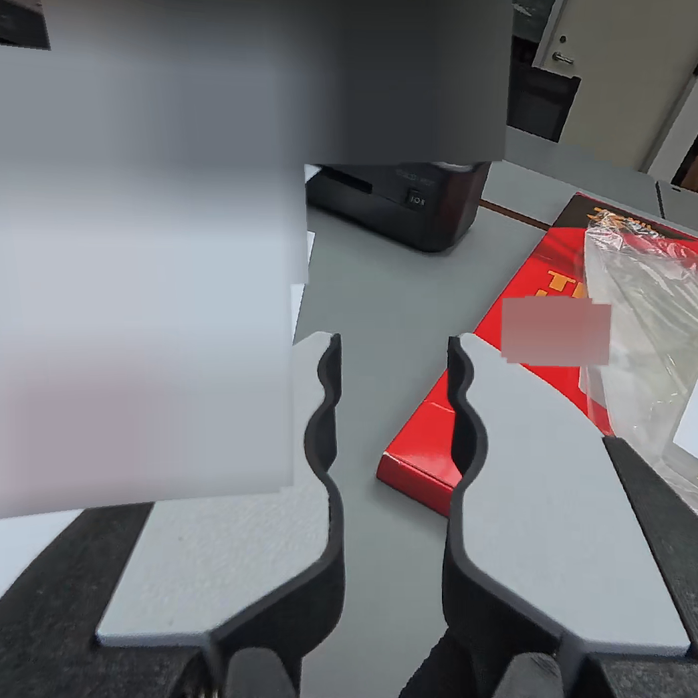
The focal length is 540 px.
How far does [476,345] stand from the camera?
0.119m

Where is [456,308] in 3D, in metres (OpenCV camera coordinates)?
(0.074, -0.025, 0.351)

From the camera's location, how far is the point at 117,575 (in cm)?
7.1

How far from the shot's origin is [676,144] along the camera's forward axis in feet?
11.308

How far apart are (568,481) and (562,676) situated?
0.030 meters

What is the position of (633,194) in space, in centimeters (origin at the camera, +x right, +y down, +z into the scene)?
(105.1, -55.2, 190.0)

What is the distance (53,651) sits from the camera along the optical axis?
0.062 metres

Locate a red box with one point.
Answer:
(442, 432)

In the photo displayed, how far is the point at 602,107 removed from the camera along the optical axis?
361.3cm

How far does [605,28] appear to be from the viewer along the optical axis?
3.391 metres

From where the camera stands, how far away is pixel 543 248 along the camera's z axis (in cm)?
41.7

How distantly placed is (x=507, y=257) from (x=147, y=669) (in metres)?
0.415

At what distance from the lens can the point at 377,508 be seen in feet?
0.697
